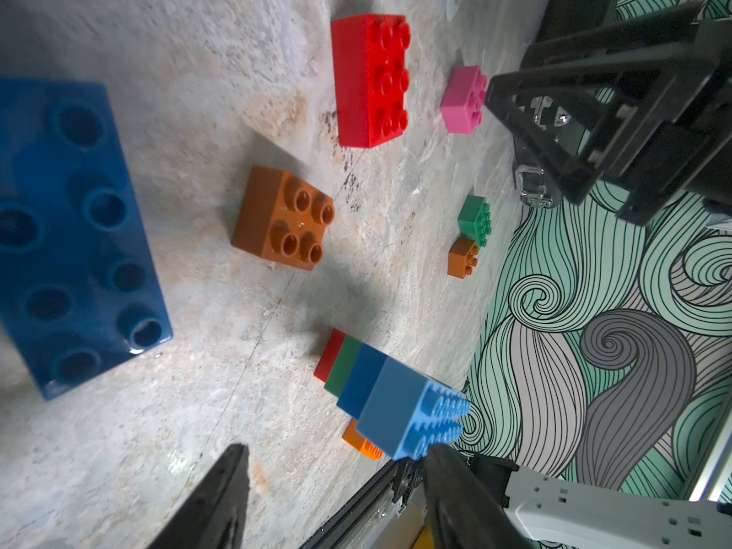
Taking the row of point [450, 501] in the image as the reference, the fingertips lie above it.
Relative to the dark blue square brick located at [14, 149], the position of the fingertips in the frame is lower.
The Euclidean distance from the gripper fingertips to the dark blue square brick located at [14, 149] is 10.3 cm.
